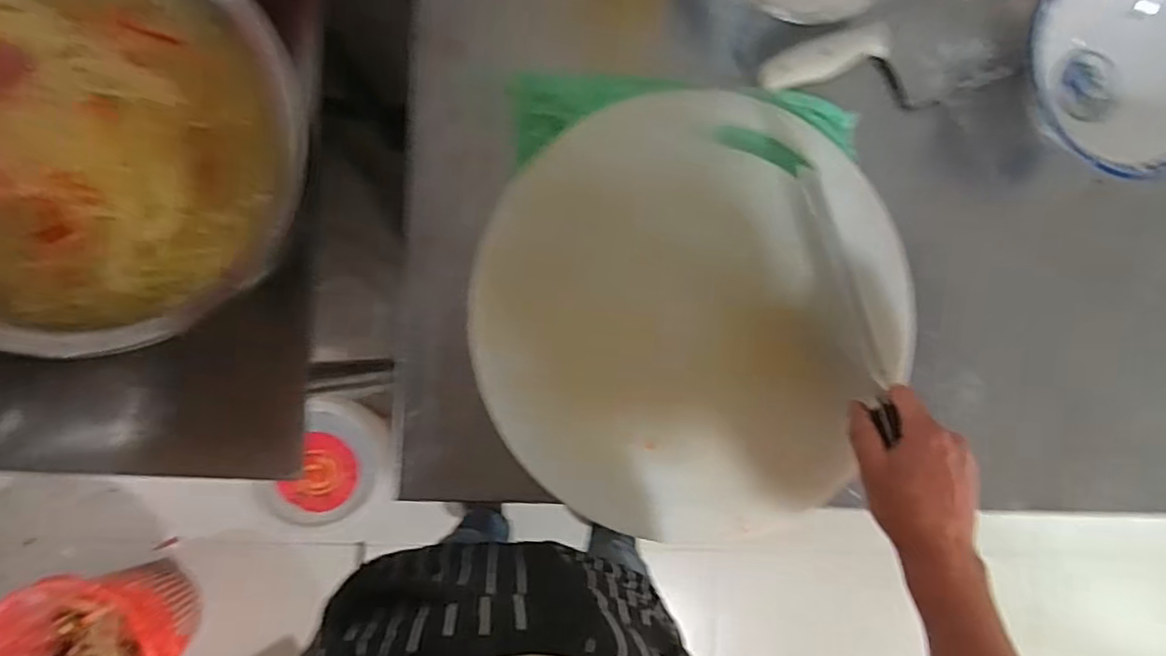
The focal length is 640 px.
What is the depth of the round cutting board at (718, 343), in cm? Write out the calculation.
Edge pixels: (690, 89), (690, 544)
True span ≈ 38.6 cm
Span in pixels = 544 - 89 = 455 px
Depth = focal length × true span / span in pixels = 640 × 38.6 / 455 = 54.3 cm
